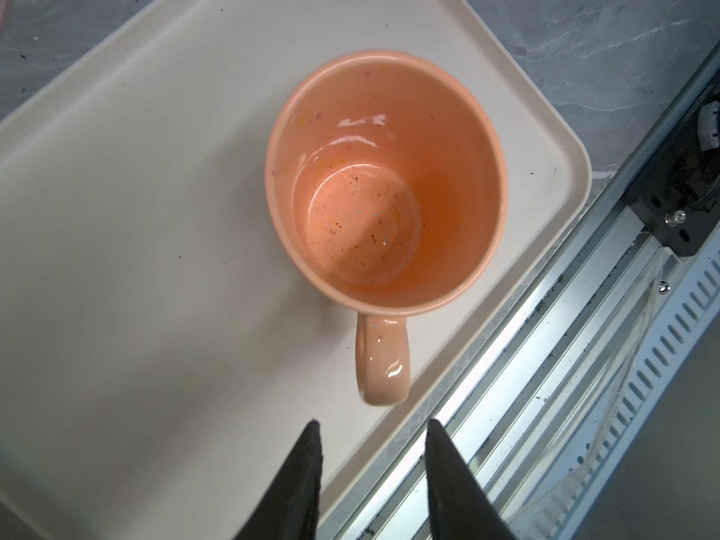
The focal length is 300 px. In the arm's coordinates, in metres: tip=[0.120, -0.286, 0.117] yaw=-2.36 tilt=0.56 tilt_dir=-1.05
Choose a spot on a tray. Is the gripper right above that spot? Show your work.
Tray: pixel (92, 280)
Where the gripper would land: (345, 362)
Gap right in the picture ≈ -0.146 m
Gap up in the picture ≈ 0.049 m
Picture right, in the arm's axes = (cos(yaw), sin(yaw)) = (cos(-2.36), sin(-2.36)) = (-0.710, -0.704)
Picture up, in the arm's axes = (-sin(yaw), cos(yaw)) = (0.704, -0.710)
Move = gap right × picture right + gap up × picture up = -0.146 × (-0.710, -0.704) + 0.049 × (0.704, -0.710) = (0.138, 0.068) m
Goal = tip + move = (0.120, -0.286) + (0.138, 0.068) = (0.258, -0.218) m
Distance to move = √(0.138² + 0.068²) = 0.154 m
Lined up (within 0.02 m)? 0.154 ≥ 0.02, so no
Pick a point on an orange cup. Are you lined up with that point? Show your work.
Orange cup: pixel (387, 187)
Where the gripper would land: (345, 362)
Gap right in the picture ≈ 0.025 m
Gap up in the picture ≈ 0.103 m
Picture right, in the arm's axes = (cos(yaw), sin(yaw)) = (cos(-2.36), sin(-2.36)) = (-0.710, -0.704)
Picture up, in the arm's axes = (-sin(yaw), cos(yaw)) = (0.704, -0.710)
Move = gap right × picture right + gap up × picture up = 0.025 × (-0.710, -0.704) + 0.103 × (0.704, -0.710) = (0.055, -0.091) m
Goal = tip + move = (0.120, -0.286) + (0.055, -0.091) = (0.175, -0.377) m
Distance to move = √(0.055² + (-0.091)²) = 0.106 m
Lined up (within 0.02 m)? 0.106 ≥ 0.02, so no
